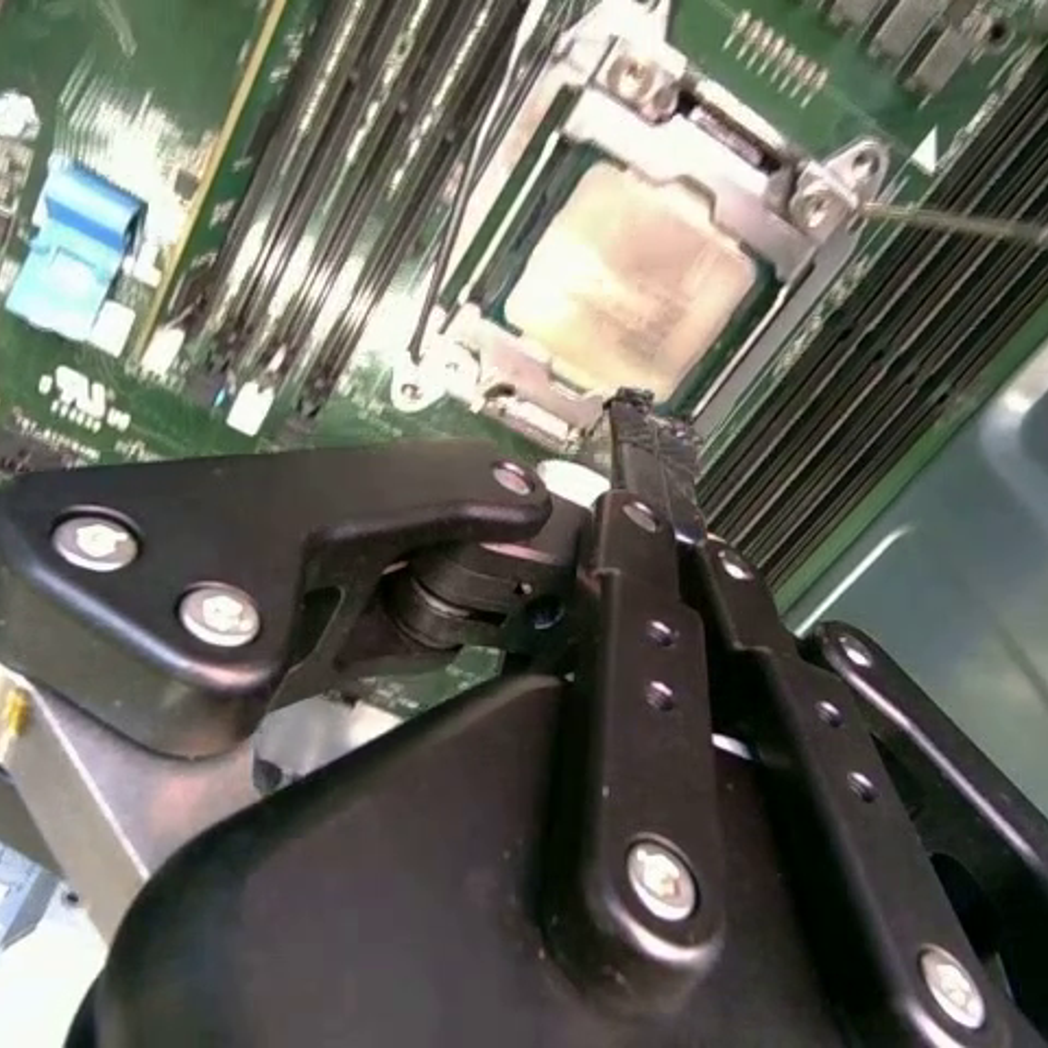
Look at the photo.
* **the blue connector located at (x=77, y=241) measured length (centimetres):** 3.4
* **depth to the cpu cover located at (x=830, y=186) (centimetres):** 17.7
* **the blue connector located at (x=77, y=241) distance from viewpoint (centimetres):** 17.7
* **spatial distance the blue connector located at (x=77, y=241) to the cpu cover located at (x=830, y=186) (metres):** 0.155
